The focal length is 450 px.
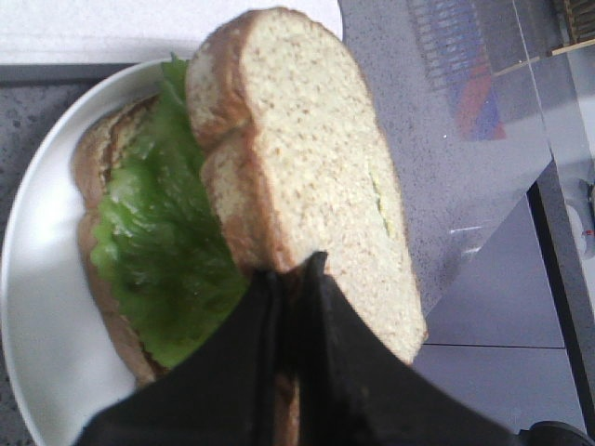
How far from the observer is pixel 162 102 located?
0.15 m

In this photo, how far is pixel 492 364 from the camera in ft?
3.44

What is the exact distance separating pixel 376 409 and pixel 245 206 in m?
0.06

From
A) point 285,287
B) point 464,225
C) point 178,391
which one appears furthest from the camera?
point 464,225

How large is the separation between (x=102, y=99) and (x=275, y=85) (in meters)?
0.07

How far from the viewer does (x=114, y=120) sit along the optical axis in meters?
0.15

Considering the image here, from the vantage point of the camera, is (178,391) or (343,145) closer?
(178,391)

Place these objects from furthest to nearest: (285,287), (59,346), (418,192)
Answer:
1. (418,192)
2. (59,346)
3. (285,287)

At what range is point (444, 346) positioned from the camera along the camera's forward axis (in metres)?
1.10

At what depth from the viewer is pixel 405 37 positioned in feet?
1.35

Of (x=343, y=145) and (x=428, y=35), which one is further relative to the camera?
(x=428, y=35)

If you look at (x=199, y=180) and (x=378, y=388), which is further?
(x=199, y=180)

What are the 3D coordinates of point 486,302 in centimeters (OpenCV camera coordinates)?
(41.9, 22.3, 102.2)

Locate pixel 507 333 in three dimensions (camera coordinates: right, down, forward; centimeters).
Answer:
(46.1, 28.9, 101.5)

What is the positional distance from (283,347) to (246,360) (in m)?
0.04

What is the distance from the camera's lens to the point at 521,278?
96.8 cm

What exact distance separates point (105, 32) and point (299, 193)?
108 millimetres

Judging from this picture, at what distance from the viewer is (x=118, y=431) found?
2.02 inches

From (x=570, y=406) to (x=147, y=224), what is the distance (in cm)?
111.0

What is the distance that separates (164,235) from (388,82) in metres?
0.27

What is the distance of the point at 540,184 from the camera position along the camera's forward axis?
90.2 centimetres

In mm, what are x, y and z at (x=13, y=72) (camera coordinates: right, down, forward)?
(-91, -42, 147)

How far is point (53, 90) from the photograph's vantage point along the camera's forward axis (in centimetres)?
15.9
